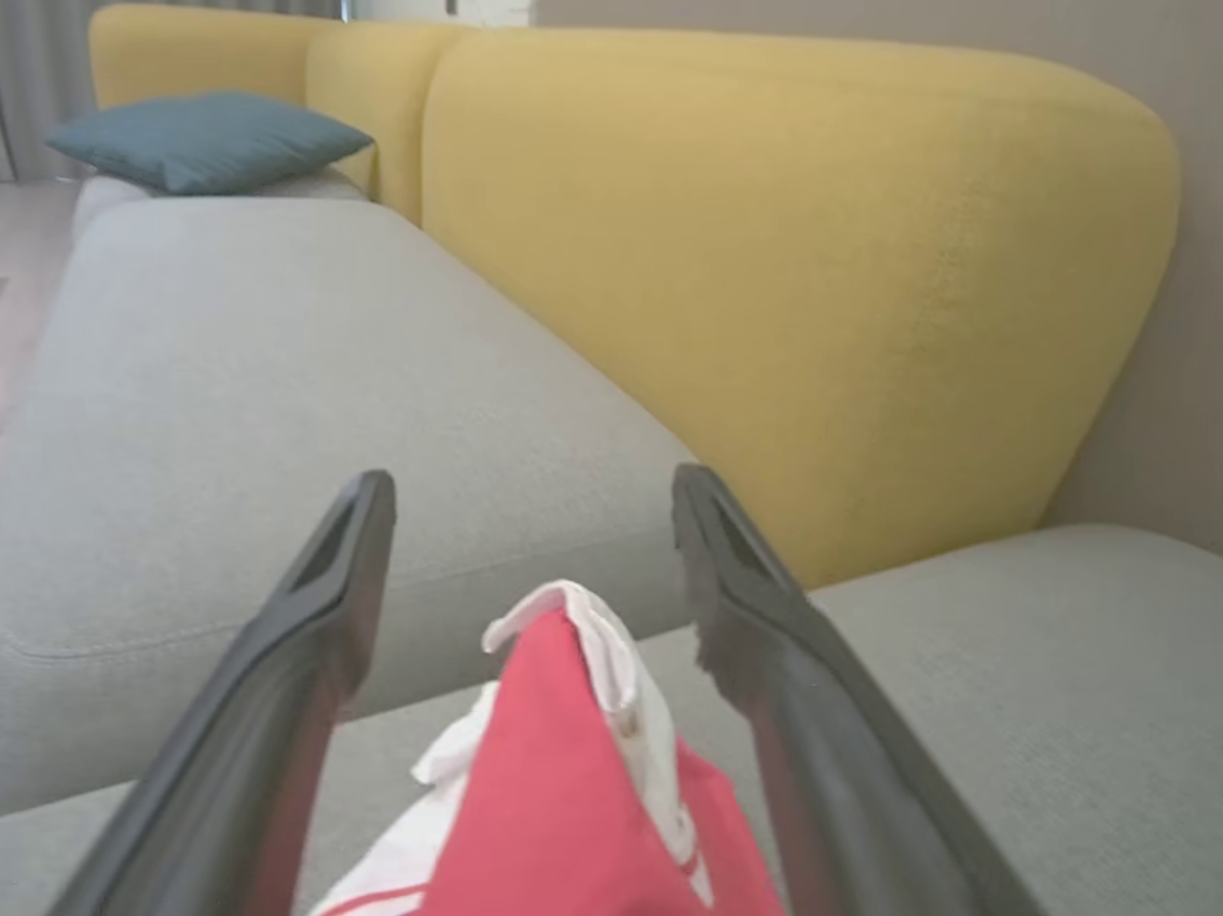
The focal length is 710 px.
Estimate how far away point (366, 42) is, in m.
1.693
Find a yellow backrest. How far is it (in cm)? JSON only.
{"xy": [834, 229], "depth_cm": 52.7}
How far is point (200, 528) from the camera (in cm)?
45.2
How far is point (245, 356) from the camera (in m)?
0.653
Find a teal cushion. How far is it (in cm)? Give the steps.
Position in the image: (222, 142)
Endpoints: (79, 159), (354, 128)
Span in pixels = sqrt((354 - 79)^2 + (159 - 128)^2) = 277 px
True span: about 54.5 cm
Distance = focal length * true span / span in pixels = 710 * 54.5 / 277 = 139.7 cm
